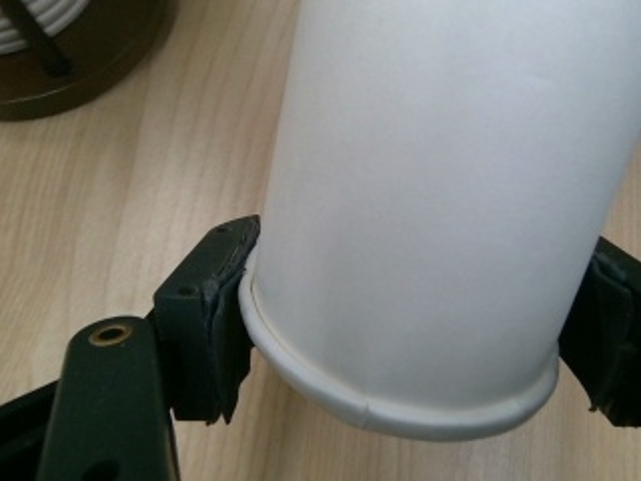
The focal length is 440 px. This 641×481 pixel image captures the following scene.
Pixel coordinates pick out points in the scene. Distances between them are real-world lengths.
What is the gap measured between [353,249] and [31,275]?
0.419 feet

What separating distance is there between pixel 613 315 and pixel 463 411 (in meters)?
0.03

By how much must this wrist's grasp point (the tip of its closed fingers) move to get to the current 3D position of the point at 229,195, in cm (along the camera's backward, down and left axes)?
(-4.5, -2.2, 5.1)

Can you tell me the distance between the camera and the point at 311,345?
7.0 cm

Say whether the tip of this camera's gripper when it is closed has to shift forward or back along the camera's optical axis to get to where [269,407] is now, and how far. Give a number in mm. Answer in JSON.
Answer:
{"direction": "forward", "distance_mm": 29}

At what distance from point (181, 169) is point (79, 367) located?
0.10 m

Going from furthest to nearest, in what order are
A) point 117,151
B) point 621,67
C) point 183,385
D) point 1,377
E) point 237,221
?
point 117,151 → point 1,377 → point 237,221 → point 183,385 → point 621,67

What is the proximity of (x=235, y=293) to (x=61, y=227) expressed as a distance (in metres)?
0.10

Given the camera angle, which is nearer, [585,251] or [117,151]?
[585,251]

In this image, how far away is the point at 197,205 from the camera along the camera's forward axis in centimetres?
15.5

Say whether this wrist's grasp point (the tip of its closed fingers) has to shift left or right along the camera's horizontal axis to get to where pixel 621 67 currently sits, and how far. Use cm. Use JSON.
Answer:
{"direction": "right", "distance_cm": 1.9}

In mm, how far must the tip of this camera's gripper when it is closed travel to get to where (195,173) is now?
83

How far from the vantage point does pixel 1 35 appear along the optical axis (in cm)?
14.0

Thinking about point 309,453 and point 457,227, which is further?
point 309,453

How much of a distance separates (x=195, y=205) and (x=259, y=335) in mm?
90

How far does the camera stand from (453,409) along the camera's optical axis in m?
0.07

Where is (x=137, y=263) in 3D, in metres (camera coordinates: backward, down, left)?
(-0.148, 0.008, 0.060)

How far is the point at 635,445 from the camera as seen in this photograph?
148mm

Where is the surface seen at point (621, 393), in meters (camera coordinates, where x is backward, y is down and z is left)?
(-0.072, 0.027, -0.052)

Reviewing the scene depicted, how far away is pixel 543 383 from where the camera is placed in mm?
73

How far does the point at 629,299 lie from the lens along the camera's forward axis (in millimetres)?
69

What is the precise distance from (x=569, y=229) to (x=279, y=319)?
0.155ft

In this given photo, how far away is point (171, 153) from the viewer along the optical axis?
0.519 ft

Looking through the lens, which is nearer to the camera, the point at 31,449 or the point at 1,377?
the point at 31,449

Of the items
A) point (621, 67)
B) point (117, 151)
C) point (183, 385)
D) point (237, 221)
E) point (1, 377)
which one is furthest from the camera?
point (117, 151)

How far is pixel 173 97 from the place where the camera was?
0.536 feet

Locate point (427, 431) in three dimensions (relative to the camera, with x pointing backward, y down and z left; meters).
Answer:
(-0.067, 0.030, -0.017)
